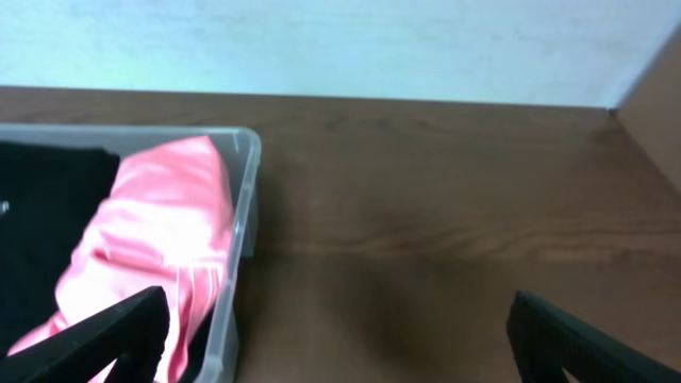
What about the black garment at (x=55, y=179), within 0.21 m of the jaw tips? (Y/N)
N
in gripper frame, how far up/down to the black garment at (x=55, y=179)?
0.046 m down
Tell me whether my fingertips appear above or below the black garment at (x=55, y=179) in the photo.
below
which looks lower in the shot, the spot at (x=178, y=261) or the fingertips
the fingertips
